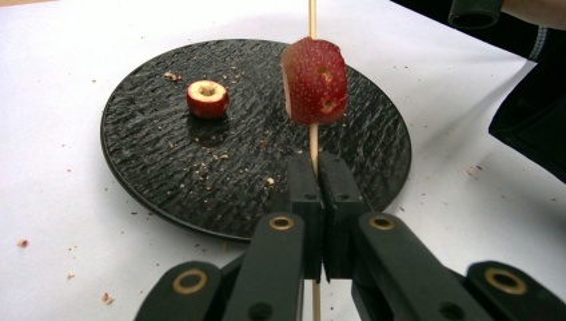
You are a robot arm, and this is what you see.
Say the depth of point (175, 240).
Roughly 15.6 cm.
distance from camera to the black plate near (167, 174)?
Roughly 16.4 cm.
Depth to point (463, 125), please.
Roughly 26.9 cm.
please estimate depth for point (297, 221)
Roughly 7.3 cm.
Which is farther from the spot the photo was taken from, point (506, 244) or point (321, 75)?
Point (506, 244).
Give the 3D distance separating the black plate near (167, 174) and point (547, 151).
Roughly 22.0 cm.
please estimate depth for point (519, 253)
Roughly 18.0 cm.
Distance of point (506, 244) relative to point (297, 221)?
Roughly 18.2 cm.
